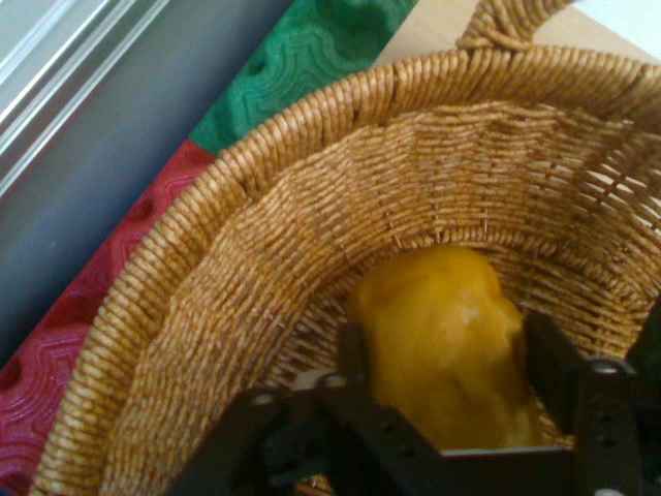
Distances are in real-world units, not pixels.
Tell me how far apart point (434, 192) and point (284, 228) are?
0.061 metres

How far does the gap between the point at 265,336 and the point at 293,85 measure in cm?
33.1

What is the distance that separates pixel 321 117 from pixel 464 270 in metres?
0.068

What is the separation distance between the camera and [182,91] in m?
0.550

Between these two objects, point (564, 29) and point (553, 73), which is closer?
point (553, 73)

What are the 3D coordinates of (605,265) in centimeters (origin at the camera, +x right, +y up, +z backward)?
(10.6, -0.7, -24.3)

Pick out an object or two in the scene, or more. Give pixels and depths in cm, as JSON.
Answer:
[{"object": "woven wall", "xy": [311, 207], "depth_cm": 21.8}]

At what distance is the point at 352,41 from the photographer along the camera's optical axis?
532mm

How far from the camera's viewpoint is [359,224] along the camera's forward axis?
0.770ft

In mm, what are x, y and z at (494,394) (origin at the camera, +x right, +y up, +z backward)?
(48, -44, -186)

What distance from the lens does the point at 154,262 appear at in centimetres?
17.2

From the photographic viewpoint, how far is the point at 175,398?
202mm

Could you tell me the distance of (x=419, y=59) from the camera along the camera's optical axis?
188mm

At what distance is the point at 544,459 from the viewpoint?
11.1 cm

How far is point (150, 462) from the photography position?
192mm

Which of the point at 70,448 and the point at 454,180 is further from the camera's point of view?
the point at 454,180

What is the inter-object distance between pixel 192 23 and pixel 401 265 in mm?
372

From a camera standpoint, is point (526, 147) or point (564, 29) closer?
point (526, 147)
